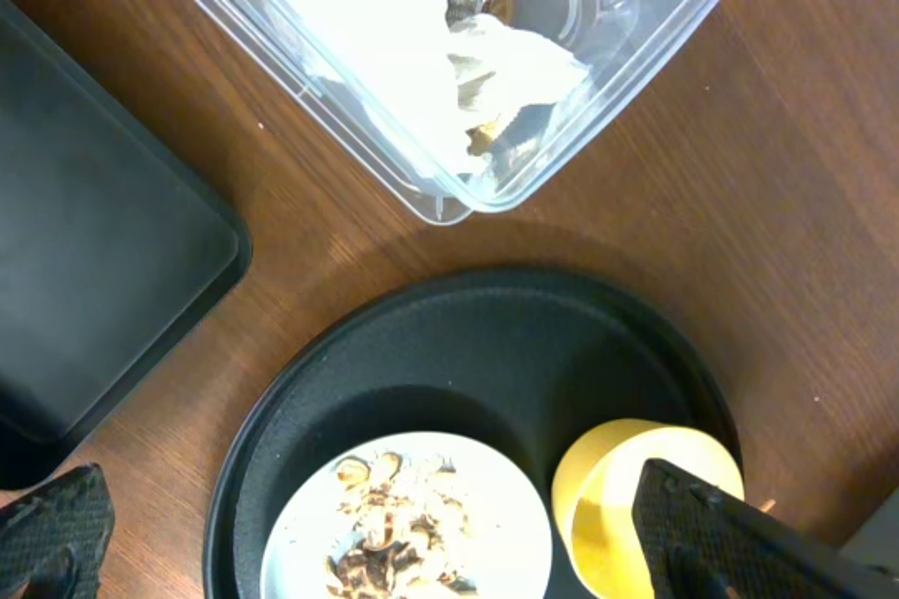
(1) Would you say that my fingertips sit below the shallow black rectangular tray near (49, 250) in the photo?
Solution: yes
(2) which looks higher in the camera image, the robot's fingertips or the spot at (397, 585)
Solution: the robot's fingertips
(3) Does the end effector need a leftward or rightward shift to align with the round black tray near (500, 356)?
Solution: right
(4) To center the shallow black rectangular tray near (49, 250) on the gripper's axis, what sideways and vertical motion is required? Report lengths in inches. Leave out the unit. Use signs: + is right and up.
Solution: -7.0, -1.2
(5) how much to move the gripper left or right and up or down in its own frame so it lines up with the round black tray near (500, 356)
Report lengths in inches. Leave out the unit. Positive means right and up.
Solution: 3.1, -4.4
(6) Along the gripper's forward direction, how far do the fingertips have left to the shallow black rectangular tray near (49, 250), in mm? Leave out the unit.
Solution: 203
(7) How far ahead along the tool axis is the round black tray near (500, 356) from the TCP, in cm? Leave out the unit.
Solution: 22.5
